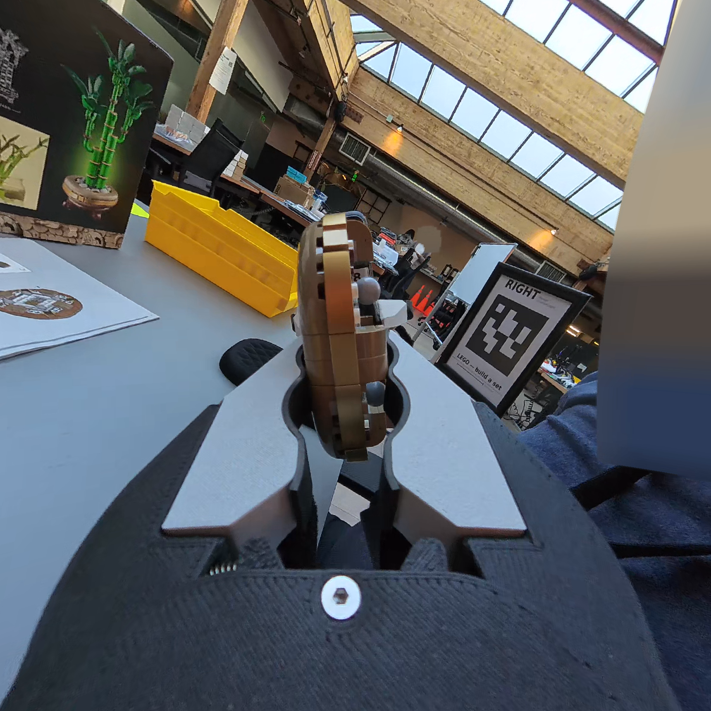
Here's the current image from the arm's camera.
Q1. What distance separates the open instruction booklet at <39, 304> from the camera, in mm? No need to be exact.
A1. The distance between the camera and the open instruction booklet at <39, 304> comes out to 311 mm.

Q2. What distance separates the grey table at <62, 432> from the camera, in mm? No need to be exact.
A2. The depth of the grey table at <62, 432> is 219 mm.

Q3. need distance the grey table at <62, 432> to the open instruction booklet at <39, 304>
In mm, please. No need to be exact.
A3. The grey table at <62, 432> and the open instruction booklet at <39, 304> sit about 169 mm from each other.

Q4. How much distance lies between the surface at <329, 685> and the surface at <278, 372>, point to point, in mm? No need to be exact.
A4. The actual distance between the surface at <329, 685> and the surface at <278, 372> is close to 78 mm.

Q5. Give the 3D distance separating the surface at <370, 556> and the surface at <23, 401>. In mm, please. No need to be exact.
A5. Straight-line distance, the surface at <370, 556> to the surface at <23, 401>: 264 mm.

